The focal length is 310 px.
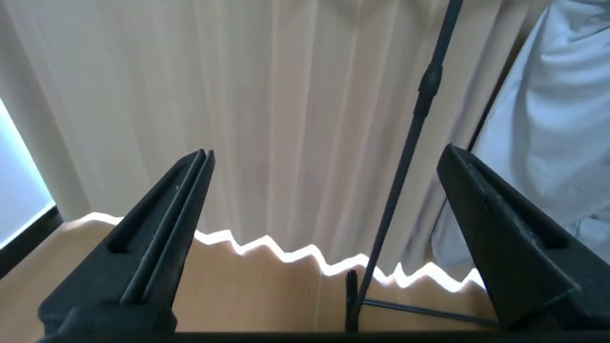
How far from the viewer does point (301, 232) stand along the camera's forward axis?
47.18 inches

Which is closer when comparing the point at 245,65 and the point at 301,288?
the point at 245,65

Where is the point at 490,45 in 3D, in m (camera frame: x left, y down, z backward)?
(-0.432, -0.293, -0.705)

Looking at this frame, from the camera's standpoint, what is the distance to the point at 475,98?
2.552 feet

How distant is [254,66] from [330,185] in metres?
0.460

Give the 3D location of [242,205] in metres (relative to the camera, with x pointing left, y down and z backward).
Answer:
(0.221, 0.122, -1.148)

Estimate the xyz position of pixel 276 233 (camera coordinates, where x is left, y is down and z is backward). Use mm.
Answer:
(101, 245, -1236)

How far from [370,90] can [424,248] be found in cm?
63.6

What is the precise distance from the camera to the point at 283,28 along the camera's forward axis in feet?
2.511

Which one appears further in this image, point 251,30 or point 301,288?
point 301,288

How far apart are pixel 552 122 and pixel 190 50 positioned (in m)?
0.901

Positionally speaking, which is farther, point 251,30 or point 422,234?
point 422,234

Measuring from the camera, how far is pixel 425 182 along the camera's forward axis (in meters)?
0.935

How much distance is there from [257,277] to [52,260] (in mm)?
783

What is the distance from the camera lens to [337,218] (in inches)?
44.12

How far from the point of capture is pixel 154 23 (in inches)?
30.52

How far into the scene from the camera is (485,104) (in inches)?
30.97

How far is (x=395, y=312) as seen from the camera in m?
1.099

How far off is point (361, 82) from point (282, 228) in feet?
2.062

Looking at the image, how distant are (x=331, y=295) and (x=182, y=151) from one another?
73.5cm

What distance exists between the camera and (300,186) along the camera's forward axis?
1.040 m
